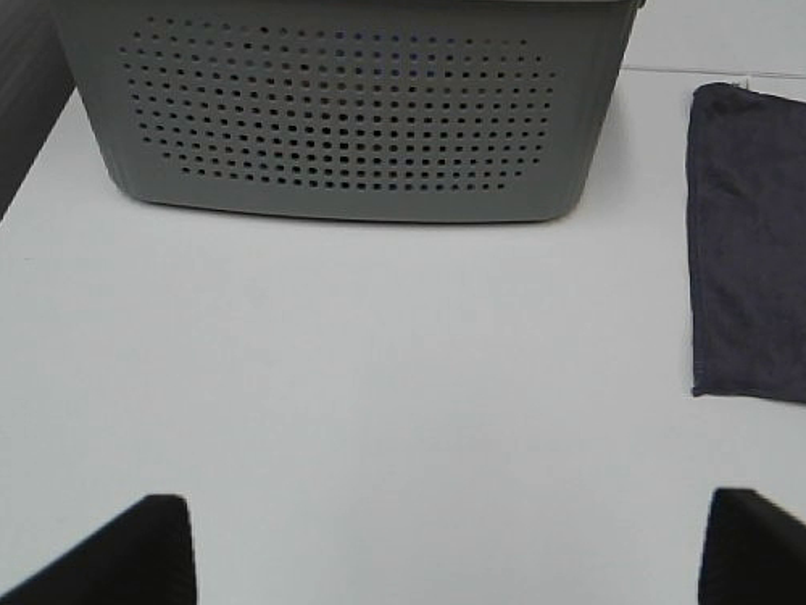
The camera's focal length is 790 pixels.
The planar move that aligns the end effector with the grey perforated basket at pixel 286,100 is 3 in left and 1 in up.
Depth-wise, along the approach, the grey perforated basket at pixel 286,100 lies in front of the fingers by 15 in.
